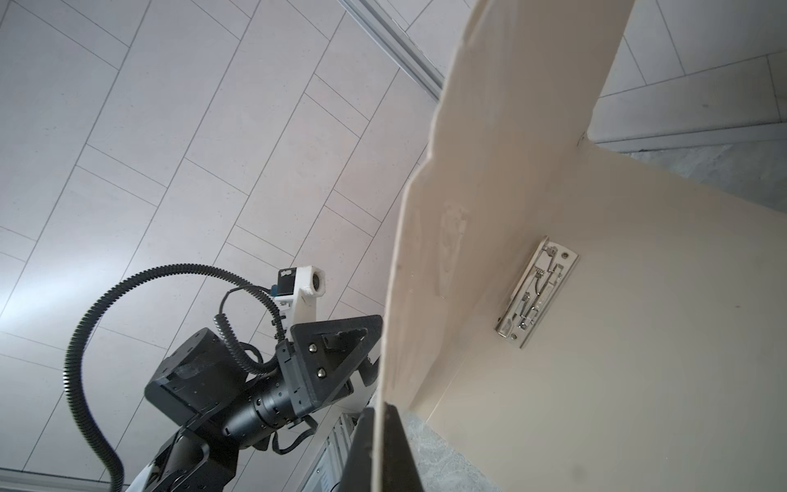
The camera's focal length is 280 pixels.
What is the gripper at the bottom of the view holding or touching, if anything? It appears to be gripping the edge of the cream-coloured panel.
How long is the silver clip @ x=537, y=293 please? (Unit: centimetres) 9.7 centimeters or so.
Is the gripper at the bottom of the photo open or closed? Nearly closed, around a thin edge.
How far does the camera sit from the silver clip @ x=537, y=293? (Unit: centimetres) It's 24.8 centimeters away.
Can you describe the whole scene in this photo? A large cream-coloured folder-like object is standing partly open, with a silver metal clip mechanism fixed to its inside. To the left is a black robot arm with a ribbed black cable, and behind it is a pale surface with a pattern of rectangular panels. Dark gripper fingers show at the bottom edge of the view.
